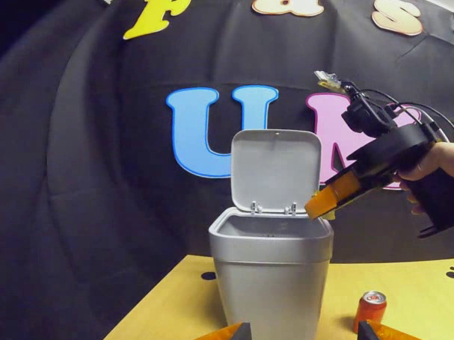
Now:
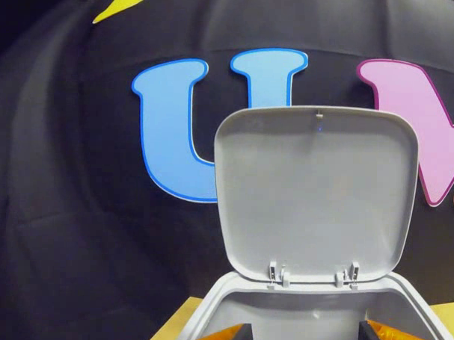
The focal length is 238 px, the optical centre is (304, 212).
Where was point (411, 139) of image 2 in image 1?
[319, 144]
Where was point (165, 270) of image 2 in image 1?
[175, 228]
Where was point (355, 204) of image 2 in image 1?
[292, 174]
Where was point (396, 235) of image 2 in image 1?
[313, 190]
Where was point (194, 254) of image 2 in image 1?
[199, 214]
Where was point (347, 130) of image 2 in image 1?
[288, 141]
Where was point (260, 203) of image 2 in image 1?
[249, 172]
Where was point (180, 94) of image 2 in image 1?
[201, 111]
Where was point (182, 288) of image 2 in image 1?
[184, 247]
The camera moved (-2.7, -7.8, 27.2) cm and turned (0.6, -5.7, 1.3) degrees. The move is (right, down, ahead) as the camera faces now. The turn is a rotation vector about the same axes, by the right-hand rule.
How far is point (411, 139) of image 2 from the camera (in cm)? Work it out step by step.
Match in image 1: (319, 144)
Lens distortion: too large to triangulate
Depth ≈ 20.4 cm
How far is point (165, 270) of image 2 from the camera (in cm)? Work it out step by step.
Match in image 1: (175, 228)
Lens distortion: too large to triangulate
Depth ≈ 48.2 cm
